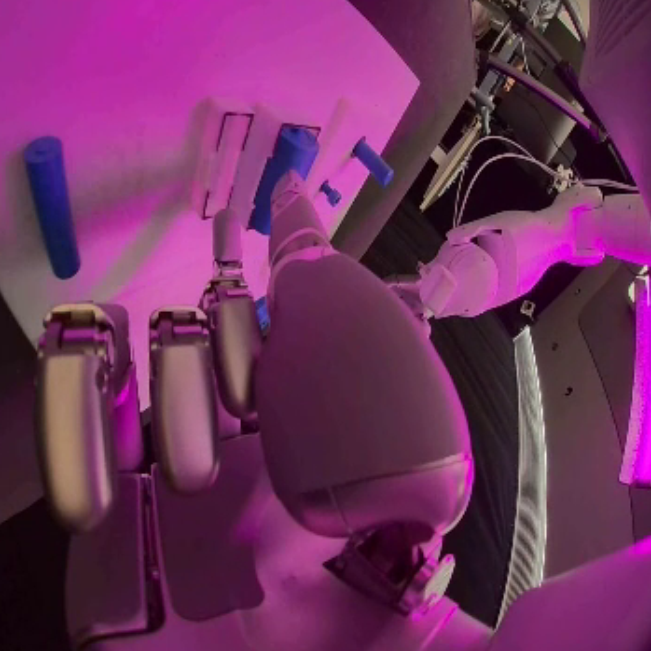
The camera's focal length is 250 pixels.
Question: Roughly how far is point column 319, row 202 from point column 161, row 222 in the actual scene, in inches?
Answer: 6.7 inches

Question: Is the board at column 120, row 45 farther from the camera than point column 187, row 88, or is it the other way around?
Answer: point column 187, row 88

